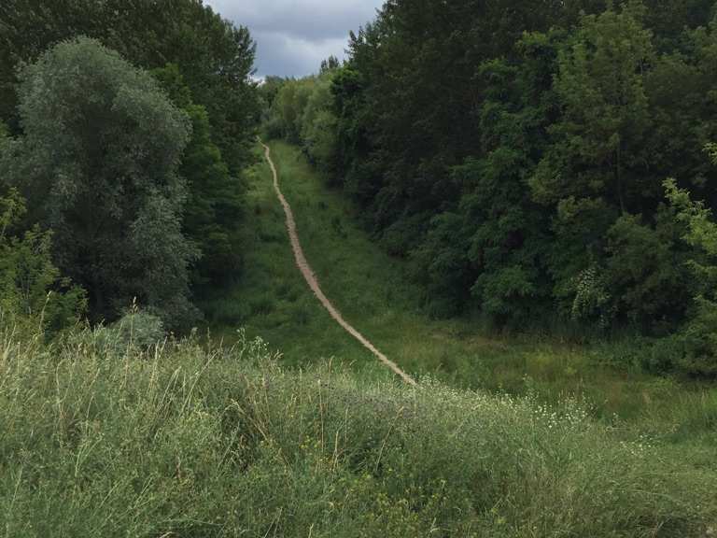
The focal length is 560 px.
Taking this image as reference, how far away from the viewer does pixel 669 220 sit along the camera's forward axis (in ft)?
49.0

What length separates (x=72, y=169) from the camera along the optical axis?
15453mm

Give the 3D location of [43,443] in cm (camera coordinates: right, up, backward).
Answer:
(-214, -118, -380)

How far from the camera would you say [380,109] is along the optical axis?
2958 centimetres

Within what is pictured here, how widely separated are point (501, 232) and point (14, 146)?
1516 centimetres

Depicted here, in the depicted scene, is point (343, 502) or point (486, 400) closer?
point (343, 502)

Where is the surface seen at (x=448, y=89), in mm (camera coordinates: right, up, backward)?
(3893, 7765, -24203)

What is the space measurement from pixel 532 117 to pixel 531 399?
13.5 m

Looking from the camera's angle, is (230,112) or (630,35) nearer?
(630,35)

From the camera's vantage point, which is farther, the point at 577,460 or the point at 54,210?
the point at 54,210

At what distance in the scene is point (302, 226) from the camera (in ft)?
112

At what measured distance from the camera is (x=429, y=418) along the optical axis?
5031 mm

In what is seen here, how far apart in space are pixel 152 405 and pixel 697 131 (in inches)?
600

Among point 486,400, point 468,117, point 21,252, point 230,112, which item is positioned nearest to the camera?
point 486,400

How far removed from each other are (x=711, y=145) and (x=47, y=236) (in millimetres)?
16217

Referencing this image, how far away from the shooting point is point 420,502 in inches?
165

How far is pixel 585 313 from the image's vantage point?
55.2ft

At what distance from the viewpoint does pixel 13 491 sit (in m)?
3.24

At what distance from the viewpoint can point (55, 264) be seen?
15836 millimetres

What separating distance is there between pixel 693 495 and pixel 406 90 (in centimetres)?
2315

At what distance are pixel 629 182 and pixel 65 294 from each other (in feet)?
53.0

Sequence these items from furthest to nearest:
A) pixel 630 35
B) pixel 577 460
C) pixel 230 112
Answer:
pixel 230 112 → pixel 630 35 → pixel 577 460

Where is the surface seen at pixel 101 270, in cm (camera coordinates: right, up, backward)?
(-769, -4, -1675)
